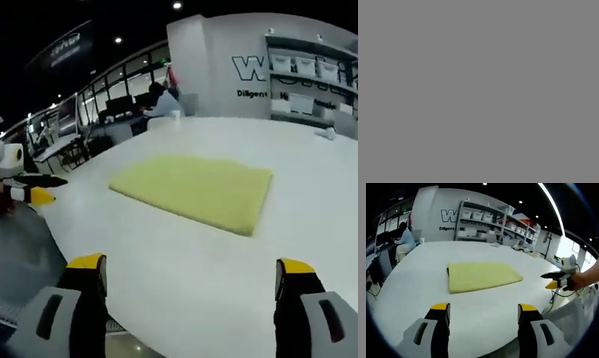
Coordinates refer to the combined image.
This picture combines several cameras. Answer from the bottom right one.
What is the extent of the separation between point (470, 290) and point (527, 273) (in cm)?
42.6

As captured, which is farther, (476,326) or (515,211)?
(515,211)

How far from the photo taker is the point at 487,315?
0.619 ft

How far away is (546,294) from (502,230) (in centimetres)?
260.8

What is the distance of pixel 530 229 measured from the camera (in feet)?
10.829

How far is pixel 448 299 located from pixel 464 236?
2.182m

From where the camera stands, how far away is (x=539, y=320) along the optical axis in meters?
0.057

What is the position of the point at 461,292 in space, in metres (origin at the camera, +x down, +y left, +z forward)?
(0.077, 0.078, 0.247)

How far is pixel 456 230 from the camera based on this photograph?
189.9cm

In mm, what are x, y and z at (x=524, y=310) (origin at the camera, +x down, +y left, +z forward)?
(56, -56, 86)

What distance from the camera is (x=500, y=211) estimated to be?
6.726 feet

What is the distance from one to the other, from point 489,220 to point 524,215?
3024mm

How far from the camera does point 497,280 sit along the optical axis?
0.346 metres

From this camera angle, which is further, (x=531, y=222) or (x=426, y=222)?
(x=531, y=222)

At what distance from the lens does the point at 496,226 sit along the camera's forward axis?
2.801 m

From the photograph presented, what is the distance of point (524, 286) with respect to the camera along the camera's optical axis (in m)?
0.343

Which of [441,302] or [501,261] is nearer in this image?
[441,302]
